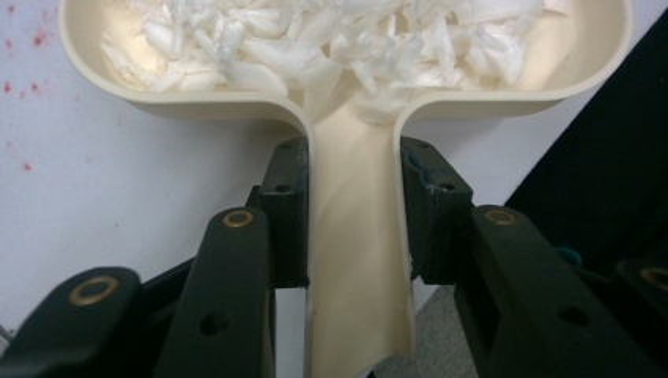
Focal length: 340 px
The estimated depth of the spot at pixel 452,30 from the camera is 10.6 centimetres.
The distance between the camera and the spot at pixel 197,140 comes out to 13.7 centimetres.
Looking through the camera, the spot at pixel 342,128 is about 10.4 centimetres away.
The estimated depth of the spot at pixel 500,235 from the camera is 6.2 centimetres.
